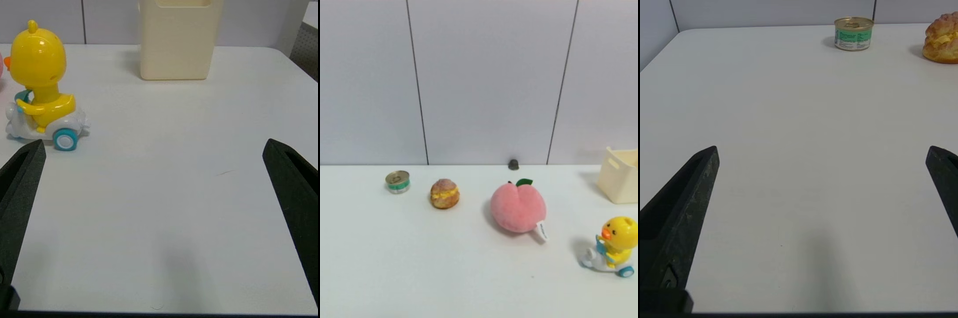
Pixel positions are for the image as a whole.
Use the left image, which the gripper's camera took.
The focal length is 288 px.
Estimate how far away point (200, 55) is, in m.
0.440
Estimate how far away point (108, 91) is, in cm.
43.0
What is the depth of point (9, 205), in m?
0.084
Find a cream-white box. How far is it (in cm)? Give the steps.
Pixel: (177, 40)
Edge pixels: (141, 40), (216, 40)
Size in the image = 216 − 141 = 75 px
Physical size ≈ 11.2 cm
Distance = focal length × physical size / size in the image = 288 × 11.2 / 75 = 43.0 cm
